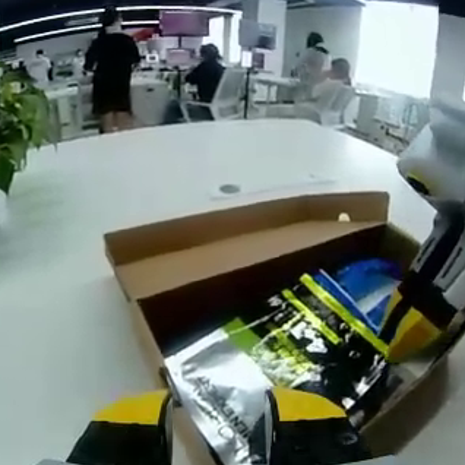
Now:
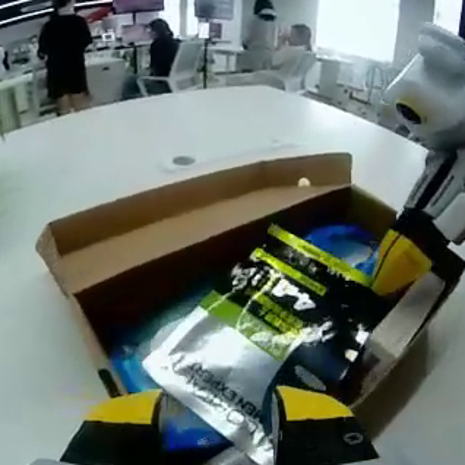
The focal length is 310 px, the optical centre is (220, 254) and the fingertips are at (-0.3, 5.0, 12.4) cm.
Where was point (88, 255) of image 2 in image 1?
[143, 267]
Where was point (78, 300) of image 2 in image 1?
[140, 306]
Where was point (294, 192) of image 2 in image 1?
[335, 226]
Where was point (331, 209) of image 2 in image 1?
[368, 245]
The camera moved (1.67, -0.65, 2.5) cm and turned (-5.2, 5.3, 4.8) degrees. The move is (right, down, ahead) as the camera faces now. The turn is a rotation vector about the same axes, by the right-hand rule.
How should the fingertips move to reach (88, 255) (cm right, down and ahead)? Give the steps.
Same point in image 1: (143, 267)
Lens distortion: too large to triangulate
Depth ≈ 27.6 cm
Right of the camera ≈ -12.6 cm
Down from the camera ≈ 0.0 cm
From the fingertips = (right, down, depth) - fingertips = (-12.6, 0.0, 27.6) - (-0.3, 5.0, 12.4) = (-12.3, -5.0, 15.2) cm
Would the fingertips close on that exact spot? no
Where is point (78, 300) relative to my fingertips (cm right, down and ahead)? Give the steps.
Same point in image 1: (140, 306)
Lens distortion: too large to triangulate
Depth ≈ 18.8 cm
Right of the camera ≈ -9.4 cm
Down from the camera ≈ 3.0 cm
From the fingertips = (right, down, depth) - fingertips = (-9.4, 3.0, 18.8) - (-0.3, 5.0, 12.4) = (-9.1, -2.0, 6.4) cm
Would the fingertips close on that exact spot? no
